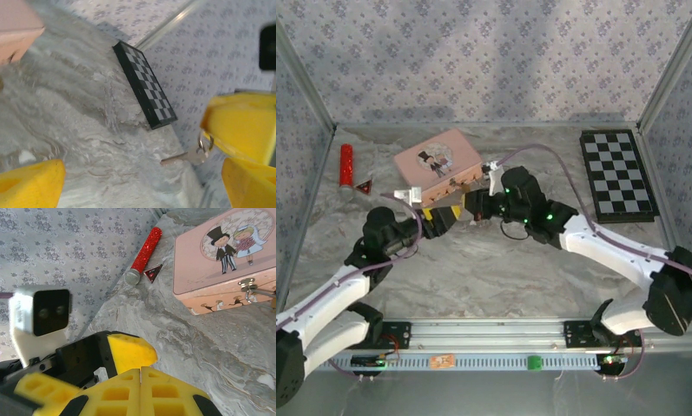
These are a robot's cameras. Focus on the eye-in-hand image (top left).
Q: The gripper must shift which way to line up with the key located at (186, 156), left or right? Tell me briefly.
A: That's right.
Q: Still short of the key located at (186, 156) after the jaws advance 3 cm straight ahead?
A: nope
